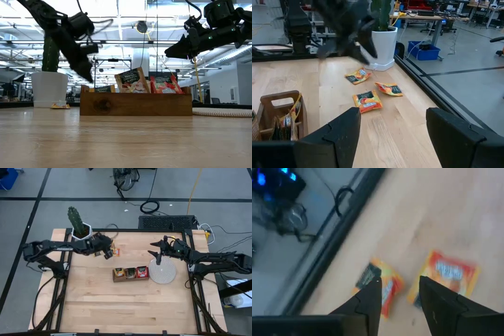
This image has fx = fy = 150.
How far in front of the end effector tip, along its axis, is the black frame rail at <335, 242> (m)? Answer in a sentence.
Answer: Only counting the approach direction, the black frame rail at <335, 242> is forward of the fingertip plane by 0.156 m.
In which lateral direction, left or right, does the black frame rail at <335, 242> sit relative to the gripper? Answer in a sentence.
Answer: The black frame rail at <335, 242> is positioned to the gripper's left.
